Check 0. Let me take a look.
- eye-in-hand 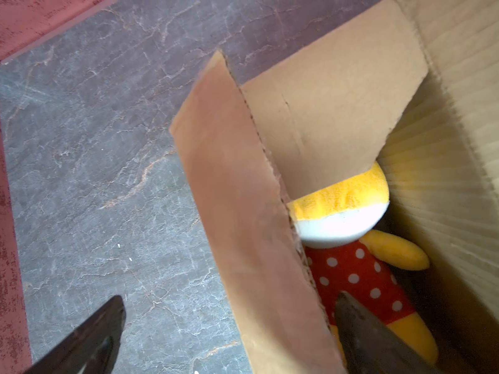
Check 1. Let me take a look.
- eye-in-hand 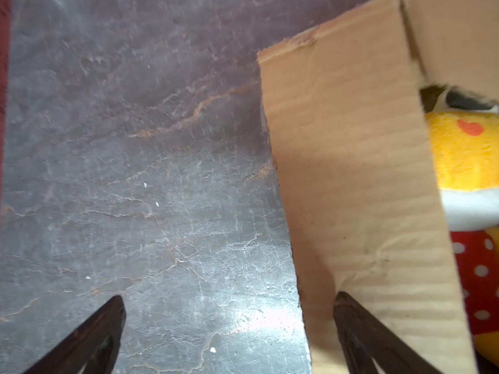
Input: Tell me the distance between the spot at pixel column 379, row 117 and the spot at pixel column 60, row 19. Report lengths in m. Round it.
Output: 0.43 meters
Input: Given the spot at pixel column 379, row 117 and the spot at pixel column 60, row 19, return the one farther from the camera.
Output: the spot at pixel column 60, row 19
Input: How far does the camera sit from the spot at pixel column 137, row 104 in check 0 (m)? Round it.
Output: 0.31 meters
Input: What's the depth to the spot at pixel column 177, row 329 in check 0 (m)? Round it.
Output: 0.30 meters
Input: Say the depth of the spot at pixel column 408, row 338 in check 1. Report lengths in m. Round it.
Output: 0.09 meters
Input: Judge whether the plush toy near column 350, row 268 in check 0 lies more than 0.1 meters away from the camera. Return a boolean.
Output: true
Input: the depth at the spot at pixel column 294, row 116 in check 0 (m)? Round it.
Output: 0.11 meters
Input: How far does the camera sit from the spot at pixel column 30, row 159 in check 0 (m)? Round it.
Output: 0.35 meters
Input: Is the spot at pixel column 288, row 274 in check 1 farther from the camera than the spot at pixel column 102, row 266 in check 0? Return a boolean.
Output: false
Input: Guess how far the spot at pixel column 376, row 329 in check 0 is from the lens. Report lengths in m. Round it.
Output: 0.08 meters
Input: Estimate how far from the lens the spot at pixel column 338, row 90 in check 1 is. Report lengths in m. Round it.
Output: 0.10 meters
